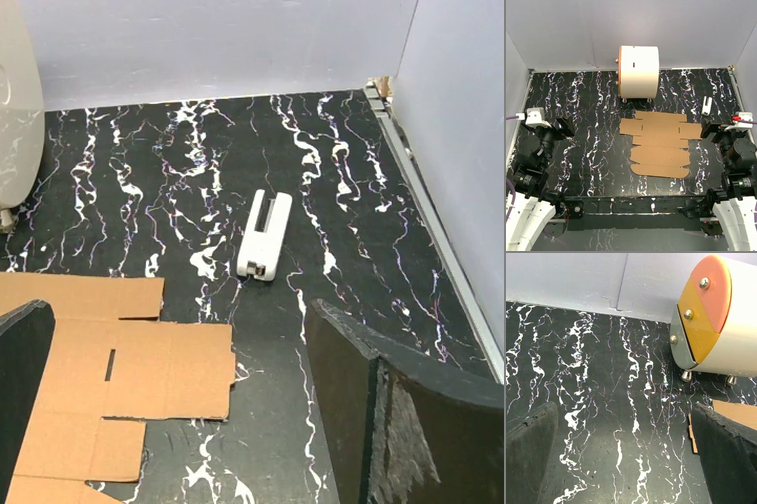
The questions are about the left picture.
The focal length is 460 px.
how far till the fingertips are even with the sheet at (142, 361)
10.4cm
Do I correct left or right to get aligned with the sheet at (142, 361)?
left
